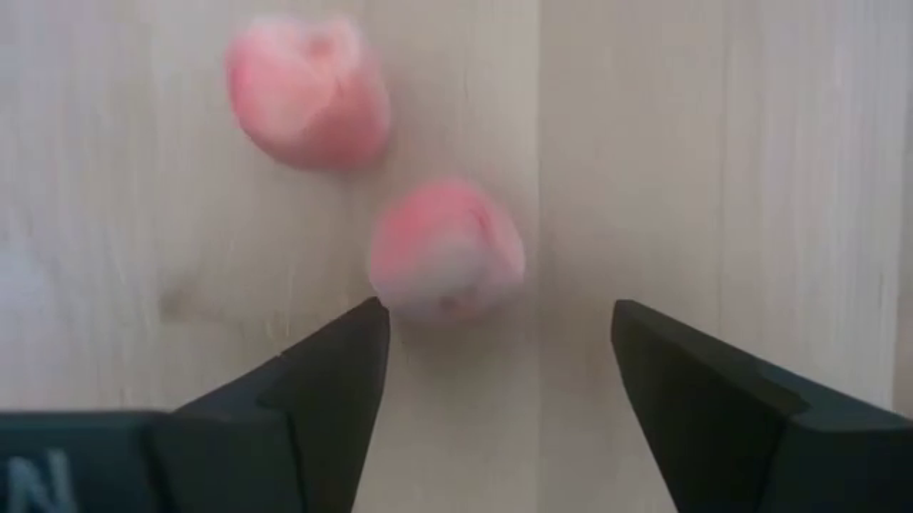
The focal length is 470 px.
**Question:** Could you estimate how far the pink fruit at (305, 80) is from the fingertips of the gripper in inches? Leave out the unit.
**Answer:** 2.7

